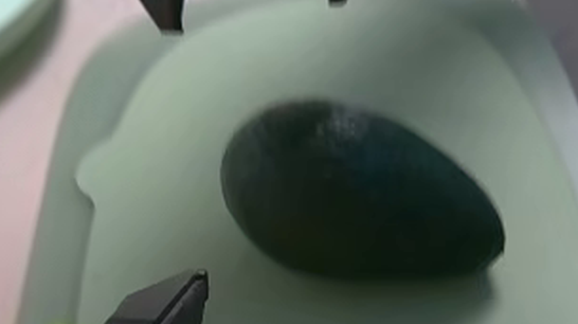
The avocado measures 56 mm across.
In the real world, the longest dimension of the avocado is about 84 mm.
In this image, the depth of the avocado is roughly 227 mm.
